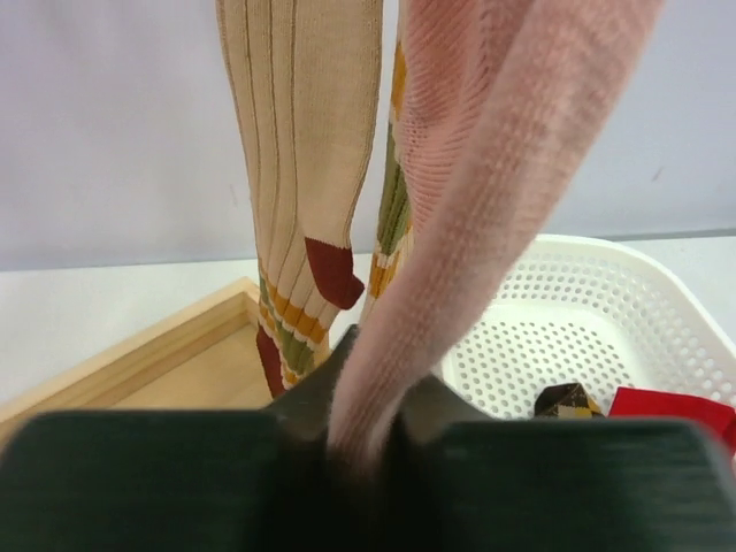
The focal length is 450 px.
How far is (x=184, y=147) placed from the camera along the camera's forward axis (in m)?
0.454

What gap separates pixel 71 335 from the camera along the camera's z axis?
0.437 metres

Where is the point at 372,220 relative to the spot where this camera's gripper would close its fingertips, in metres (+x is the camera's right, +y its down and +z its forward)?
(-0.001, -0.089, 0.398)

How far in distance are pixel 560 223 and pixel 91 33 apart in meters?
0.559

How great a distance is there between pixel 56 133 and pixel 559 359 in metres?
0.533

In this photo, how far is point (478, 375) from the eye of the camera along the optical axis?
42.3cm

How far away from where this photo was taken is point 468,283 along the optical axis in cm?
7.0

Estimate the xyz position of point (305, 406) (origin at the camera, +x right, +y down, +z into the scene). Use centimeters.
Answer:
(-1.3, 2.4, 8.3)

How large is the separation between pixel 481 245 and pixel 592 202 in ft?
1.966

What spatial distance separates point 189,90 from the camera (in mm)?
419

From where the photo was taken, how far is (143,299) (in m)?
0.477

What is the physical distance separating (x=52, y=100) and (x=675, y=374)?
2.020ft

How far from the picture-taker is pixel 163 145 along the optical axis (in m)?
0.449

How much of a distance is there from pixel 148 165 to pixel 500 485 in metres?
0.509

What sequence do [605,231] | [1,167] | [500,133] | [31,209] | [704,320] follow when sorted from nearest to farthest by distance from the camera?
[500,133] < [704,320] < [1,167] < [31,209] < [605,231]

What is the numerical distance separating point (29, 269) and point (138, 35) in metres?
0.307

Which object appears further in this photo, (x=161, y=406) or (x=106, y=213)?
(x=106, y=213)

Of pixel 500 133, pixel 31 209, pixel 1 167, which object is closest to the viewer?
pixel 500 133

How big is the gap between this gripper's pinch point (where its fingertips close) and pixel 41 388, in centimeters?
31.8

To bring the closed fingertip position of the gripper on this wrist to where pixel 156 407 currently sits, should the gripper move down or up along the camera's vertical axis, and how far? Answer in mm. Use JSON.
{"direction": "down", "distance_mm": 92}

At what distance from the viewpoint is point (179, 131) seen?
44.3cm

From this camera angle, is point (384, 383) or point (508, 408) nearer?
point (384, 383)

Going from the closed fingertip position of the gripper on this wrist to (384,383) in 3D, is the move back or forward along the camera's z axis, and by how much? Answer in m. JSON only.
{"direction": "back", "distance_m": 0.074}

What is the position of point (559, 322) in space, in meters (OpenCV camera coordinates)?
(0.198, 0.048, 0.479)

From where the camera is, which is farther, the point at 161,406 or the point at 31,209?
the point at 31,209

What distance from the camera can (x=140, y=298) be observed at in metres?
0.478

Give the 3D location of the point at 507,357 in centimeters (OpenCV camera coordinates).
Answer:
(13.1, 7.8, 44.2)
